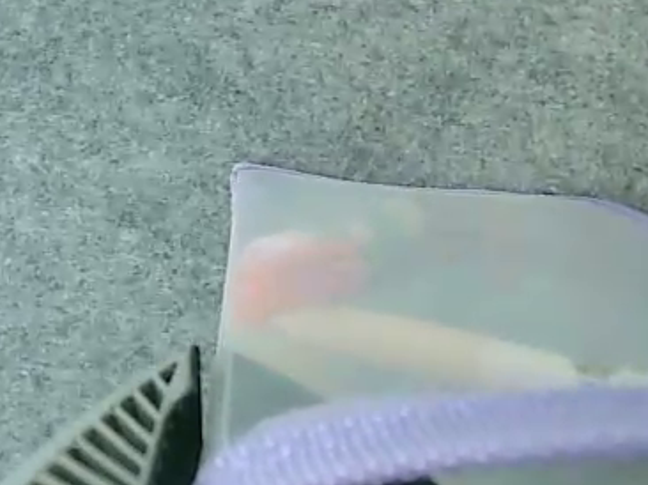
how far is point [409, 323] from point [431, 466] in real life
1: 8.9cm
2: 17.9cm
2
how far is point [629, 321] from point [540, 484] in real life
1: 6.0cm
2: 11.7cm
1
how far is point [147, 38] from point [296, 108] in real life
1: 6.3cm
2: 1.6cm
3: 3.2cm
1
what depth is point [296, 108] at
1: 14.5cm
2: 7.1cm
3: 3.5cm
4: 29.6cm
4
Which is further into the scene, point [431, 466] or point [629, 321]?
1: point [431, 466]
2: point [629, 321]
2
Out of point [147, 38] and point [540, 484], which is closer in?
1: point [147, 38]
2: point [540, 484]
2
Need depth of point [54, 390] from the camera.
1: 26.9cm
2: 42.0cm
1
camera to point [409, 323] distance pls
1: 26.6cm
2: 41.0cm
1
